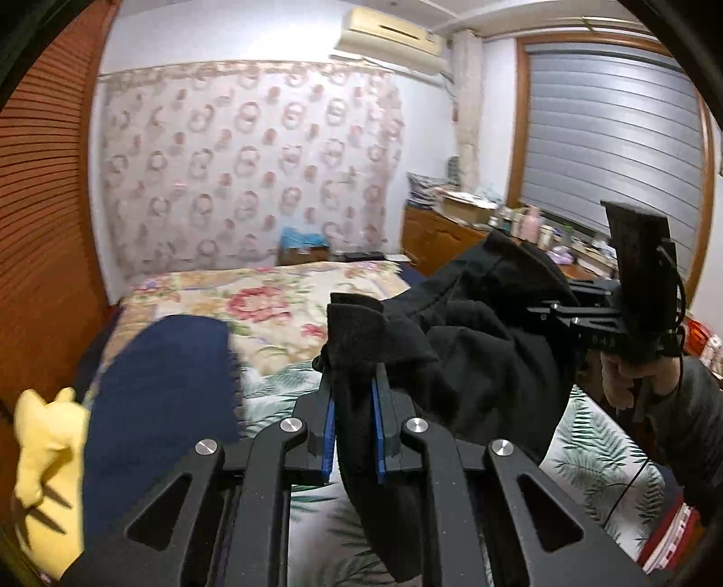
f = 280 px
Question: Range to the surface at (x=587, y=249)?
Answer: approx. 1.23 metres

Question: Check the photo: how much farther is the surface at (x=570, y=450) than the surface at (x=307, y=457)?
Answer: approx. 0.20 metres

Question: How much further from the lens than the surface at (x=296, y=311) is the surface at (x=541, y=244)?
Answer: approx. 0.42 metres

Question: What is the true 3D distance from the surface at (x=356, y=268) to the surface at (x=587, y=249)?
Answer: approx. 1.42 metres

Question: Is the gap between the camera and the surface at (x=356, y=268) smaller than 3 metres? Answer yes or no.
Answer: yes

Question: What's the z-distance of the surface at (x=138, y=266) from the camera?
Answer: approx. 1.52 metres

